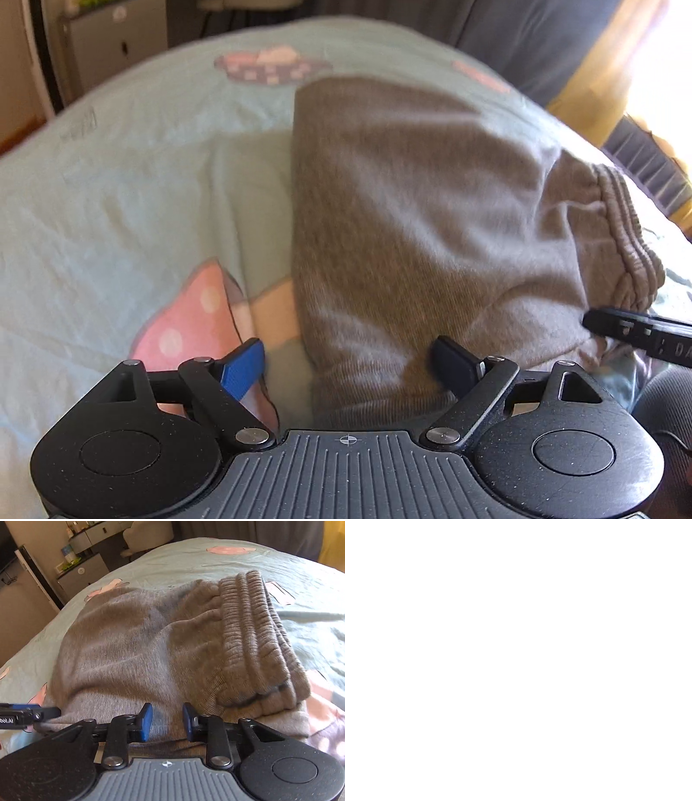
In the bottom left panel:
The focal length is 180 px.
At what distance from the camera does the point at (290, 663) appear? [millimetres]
~117 millimetres.
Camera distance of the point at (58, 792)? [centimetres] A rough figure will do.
~3 centimetres.
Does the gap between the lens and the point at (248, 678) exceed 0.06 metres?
Yep.
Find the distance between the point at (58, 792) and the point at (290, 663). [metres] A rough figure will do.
~0.15 metres.
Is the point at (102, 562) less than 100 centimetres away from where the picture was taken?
Nope.
